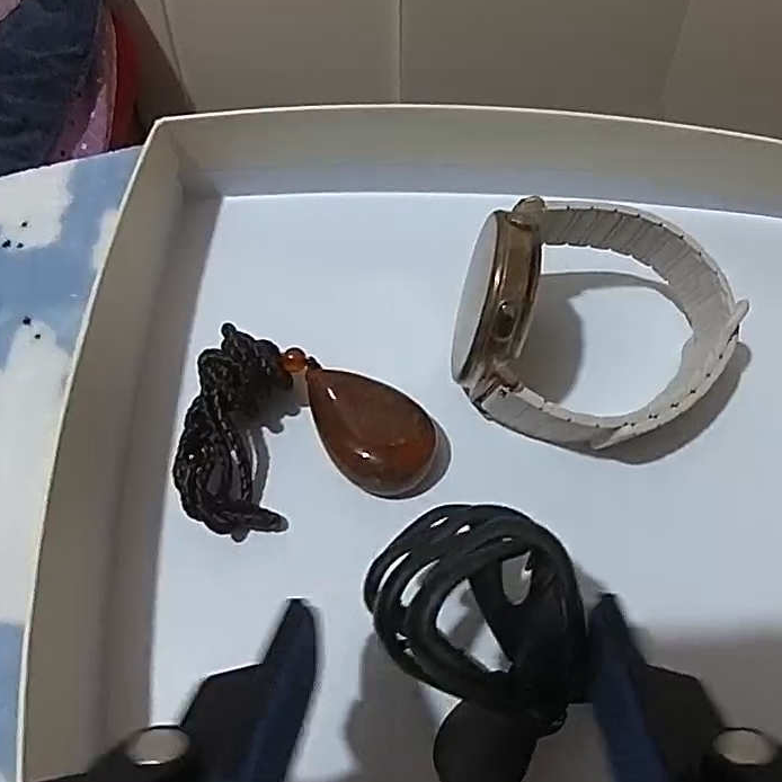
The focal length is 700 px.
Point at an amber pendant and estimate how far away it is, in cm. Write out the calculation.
Pixel: (375, 429)
Endpoints: (332, 462), (402, 392)
Size in the image = sqrt((402 - 332)^2 + (462 - 392)^2) = 99 px
Actual size: about 2.3 cm
Distance from the camera = focal length * actual size / size in the image = 700 * 2.3 / 99 = 16.3 cm
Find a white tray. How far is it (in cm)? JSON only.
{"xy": [88, 401], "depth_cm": 14.2}
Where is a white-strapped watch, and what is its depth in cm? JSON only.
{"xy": [585, 322], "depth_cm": 18.9}
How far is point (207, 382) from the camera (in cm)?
15.8
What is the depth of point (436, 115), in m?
0.181
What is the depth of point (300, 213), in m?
0.200
